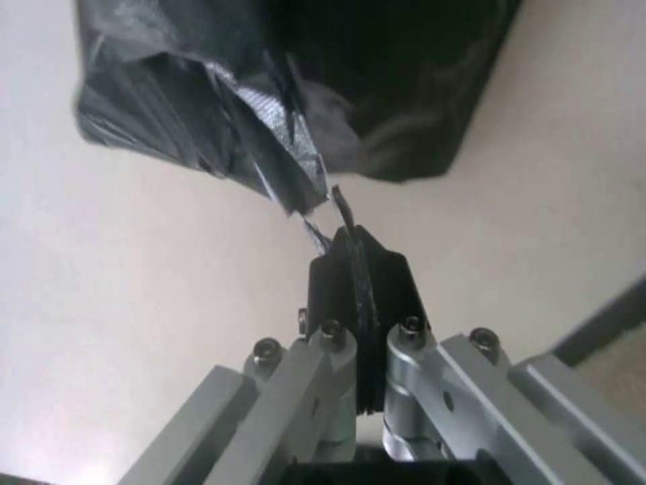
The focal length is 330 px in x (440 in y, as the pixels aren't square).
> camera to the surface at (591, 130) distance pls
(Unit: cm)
around 34.2 cm
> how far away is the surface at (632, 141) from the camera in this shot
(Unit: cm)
around 34.4 cm
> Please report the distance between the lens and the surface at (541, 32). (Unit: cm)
around 29.7 cm
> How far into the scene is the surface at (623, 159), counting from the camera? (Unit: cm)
around 35.6 cm
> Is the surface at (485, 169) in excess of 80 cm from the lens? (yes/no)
no
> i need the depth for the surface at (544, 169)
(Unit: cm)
around 37.2 cm
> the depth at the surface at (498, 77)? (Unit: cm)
around 32.2 cm
